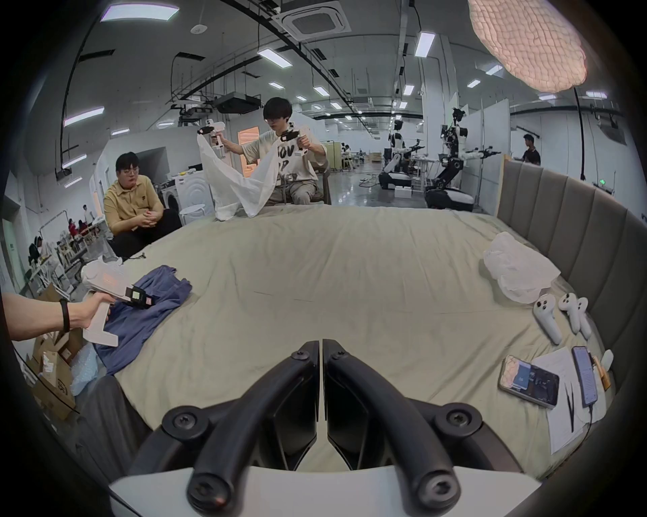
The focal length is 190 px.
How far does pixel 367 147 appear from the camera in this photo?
6.100 meters

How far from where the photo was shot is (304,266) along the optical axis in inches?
20.48

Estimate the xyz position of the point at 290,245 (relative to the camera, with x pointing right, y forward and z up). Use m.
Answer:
(-0.113, 0.639, 0.046)

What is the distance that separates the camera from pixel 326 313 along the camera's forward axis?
36.8 centimetres

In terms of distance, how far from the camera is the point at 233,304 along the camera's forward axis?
400 mm

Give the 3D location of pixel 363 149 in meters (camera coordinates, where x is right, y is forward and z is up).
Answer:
(1.423, 6.141, 3.972)

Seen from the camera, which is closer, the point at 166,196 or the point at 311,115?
the point at 166,196

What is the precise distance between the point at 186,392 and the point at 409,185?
4.147m

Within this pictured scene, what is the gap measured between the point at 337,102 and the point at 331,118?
78.3 cm

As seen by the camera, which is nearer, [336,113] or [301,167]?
[301,167]

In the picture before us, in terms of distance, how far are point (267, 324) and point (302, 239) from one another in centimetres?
38.5

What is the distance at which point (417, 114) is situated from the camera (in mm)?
4974

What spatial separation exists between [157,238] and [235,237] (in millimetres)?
1060

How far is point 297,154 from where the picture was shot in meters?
1.320

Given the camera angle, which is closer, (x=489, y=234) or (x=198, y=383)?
(x=198, y=383)

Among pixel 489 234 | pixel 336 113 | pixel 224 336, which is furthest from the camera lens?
pixel 336 113

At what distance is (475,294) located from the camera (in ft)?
1.177

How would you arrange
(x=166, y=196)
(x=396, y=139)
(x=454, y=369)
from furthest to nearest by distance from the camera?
(x=396, y=139), (x=166, y=196), (x=454, y=369)

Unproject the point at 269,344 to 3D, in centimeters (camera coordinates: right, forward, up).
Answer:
(-9.6, 30.9, -15.1)

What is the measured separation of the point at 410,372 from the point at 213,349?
1.123 feet

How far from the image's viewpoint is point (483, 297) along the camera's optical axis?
344 mm

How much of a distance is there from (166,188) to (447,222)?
3259 mm

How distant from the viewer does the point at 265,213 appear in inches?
40.29
